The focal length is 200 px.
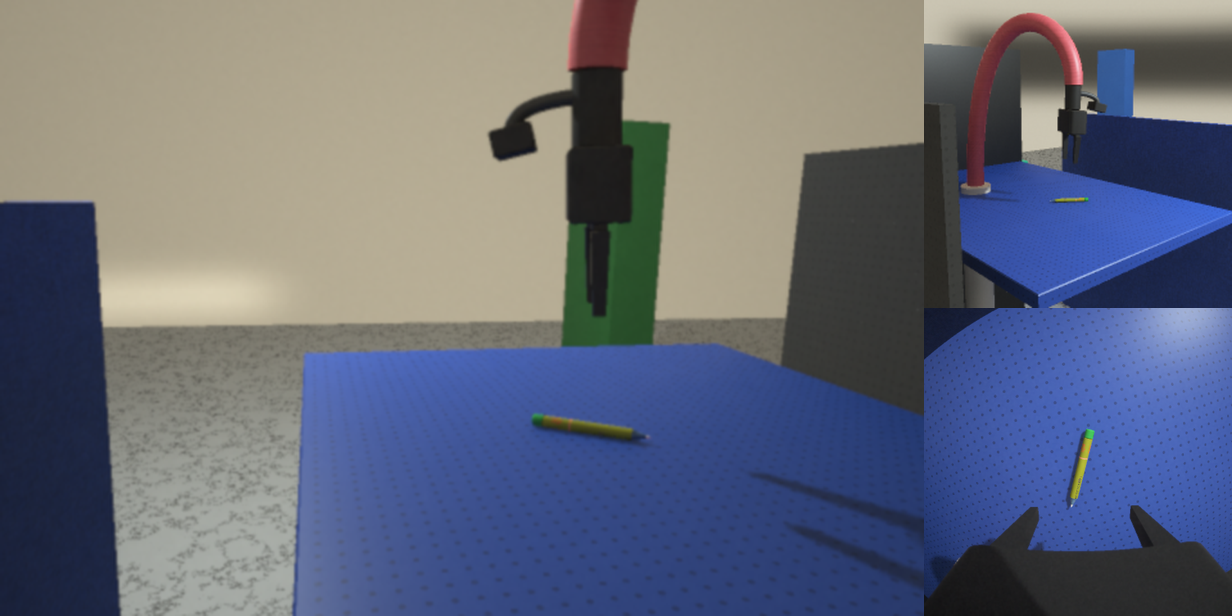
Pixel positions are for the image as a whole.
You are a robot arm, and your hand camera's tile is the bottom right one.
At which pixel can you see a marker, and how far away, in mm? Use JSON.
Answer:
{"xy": [1081, 465], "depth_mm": 246}

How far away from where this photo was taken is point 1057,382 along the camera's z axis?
0.755 feet

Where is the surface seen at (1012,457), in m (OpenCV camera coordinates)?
(-0.089, -0.006, 0.256)

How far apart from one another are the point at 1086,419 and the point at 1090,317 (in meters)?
0.138

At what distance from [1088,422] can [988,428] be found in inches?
5.29

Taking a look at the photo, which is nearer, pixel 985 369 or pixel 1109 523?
pixel 985 369

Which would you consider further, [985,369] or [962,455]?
[962,455]

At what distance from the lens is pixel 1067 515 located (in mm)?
278

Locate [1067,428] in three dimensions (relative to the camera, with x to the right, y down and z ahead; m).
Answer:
(-0.014, -0.042, 0.245)

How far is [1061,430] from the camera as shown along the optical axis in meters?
0.246

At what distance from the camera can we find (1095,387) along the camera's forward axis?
0.758 ft

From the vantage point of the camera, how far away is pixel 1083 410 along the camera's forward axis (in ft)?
0.783

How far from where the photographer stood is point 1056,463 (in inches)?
10.12

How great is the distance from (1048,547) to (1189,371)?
0.339 meters

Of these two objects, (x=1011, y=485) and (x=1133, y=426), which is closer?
(x=1133, y=426)

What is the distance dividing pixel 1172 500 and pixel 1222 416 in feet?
0.494

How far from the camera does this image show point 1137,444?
0.249 metres

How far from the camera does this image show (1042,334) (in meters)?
0.213
